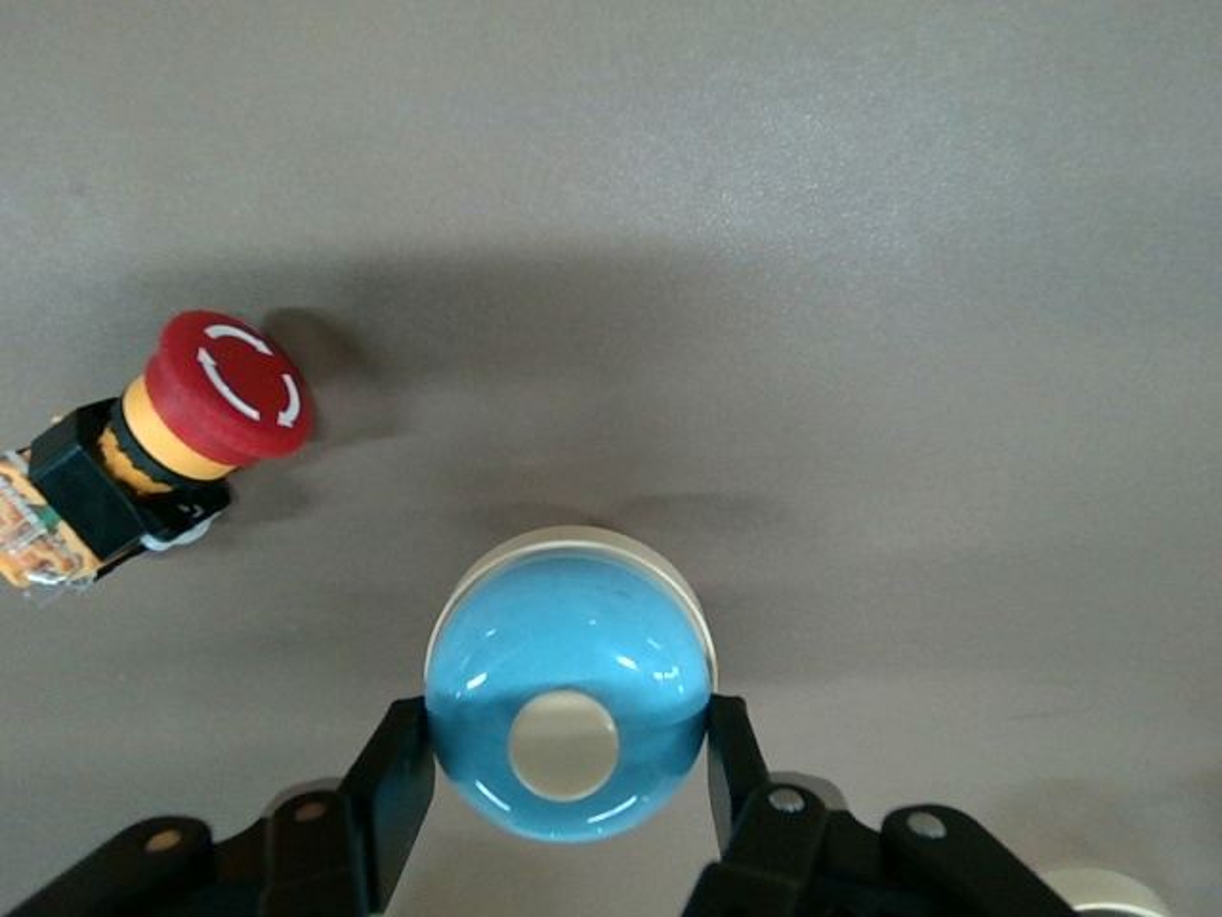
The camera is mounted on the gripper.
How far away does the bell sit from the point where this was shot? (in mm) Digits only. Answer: 133
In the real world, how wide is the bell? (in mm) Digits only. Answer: 57
